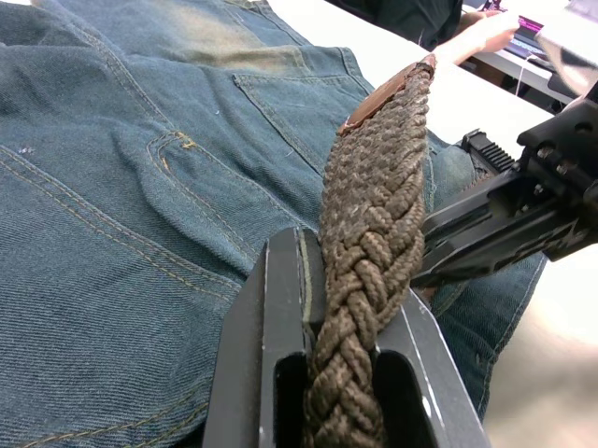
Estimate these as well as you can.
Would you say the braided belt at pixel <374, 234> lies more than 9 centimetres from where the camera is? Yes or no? no
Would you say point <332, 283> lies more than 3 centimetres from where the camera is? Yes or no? yes
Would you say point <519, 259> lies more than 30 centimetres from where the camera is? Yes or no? no
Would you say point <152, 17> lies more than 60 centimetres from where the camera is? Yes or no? no
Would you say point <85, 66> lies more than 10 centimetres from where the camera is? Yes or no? yes
